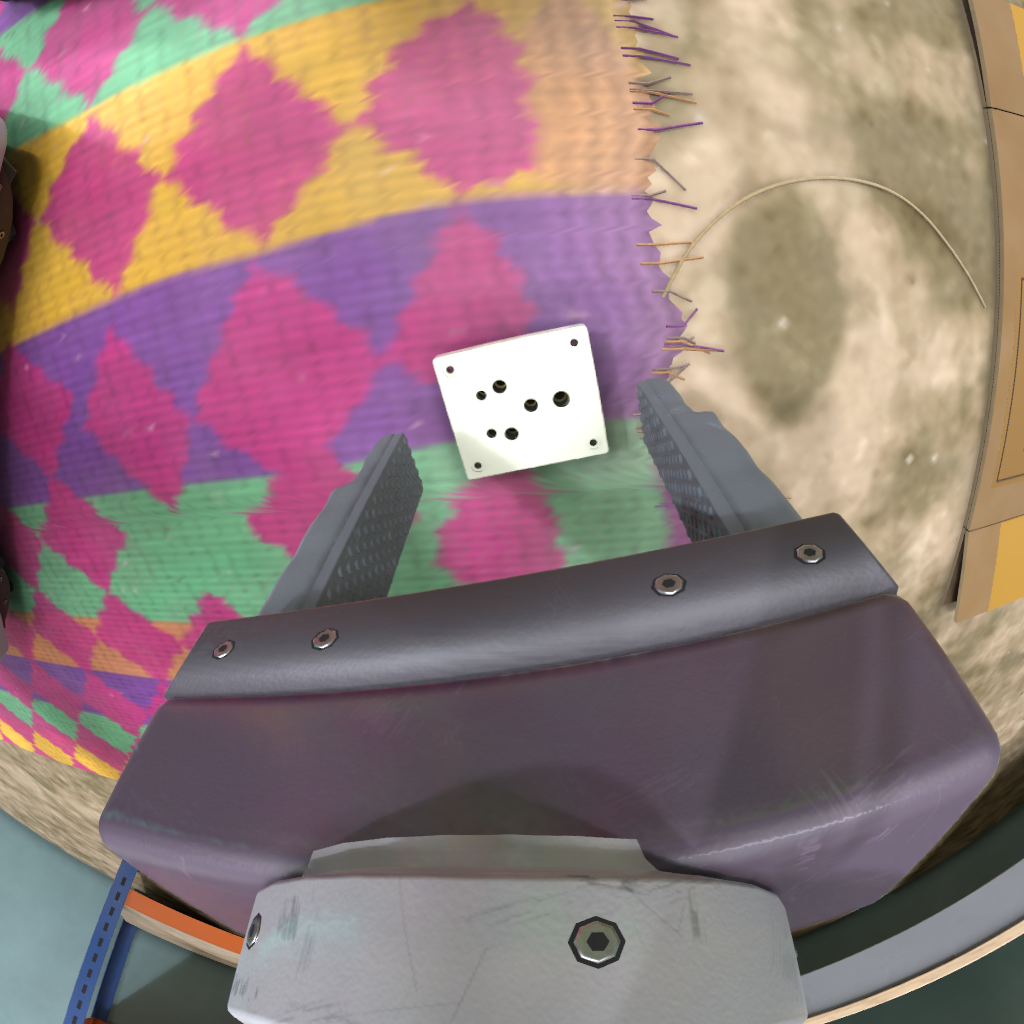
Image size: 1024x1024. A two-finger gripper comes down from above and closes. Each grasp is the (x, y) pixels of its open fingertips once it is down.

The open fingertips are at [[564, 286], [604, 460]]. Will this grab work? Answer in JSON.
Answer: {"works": true}

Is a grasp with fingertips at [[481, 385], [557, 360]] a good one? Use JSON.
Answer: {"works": false, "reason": "too_narrow"}

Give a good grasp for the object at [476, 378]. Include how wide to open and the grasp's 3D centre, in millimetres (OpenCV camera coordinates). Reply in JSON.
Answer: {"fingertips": [[432, 411], [618, 371]], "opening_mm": 85, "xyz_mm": [5, -53, 229]}

